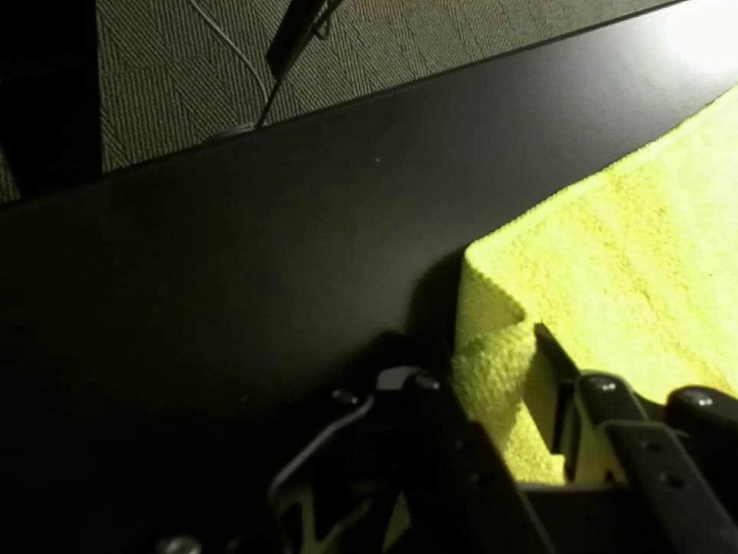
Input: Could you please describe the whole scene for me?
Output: A dark robot gripper is holding a folded edge of a yellow cloth over a smooth black surface. Beyond the edge of the surface, a patterned carpet and some thin cables can be seen.
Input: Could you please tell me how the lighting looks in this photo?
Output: The lighting is uneven, with a bright glare in the upper right corner and deep shadow on the left and along the bottom.
Input: Distance from the surface at (553,285) to the cloth located at (719,224)? Roughly is fine.
Output: approximately 10 centimetres
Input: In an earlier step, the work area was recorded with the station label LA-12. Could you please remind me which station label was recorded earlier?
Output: LA-12
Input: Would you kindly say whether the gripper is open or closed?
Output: Closed on some fabric
